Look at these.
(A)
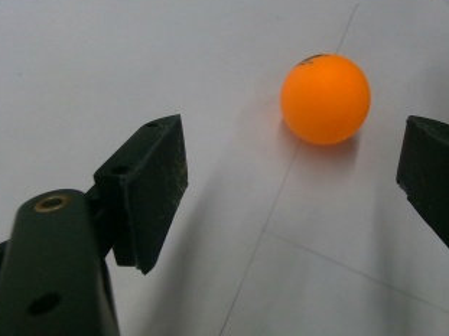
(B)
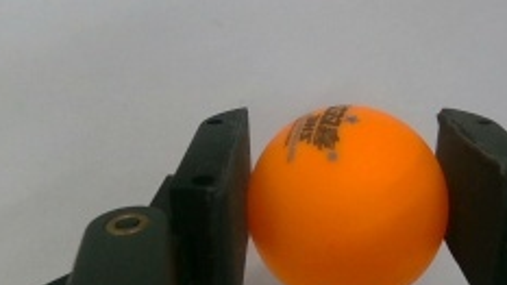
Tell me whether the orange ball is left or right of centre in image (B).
right
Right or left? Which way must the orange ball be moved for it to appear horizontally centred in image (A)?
left
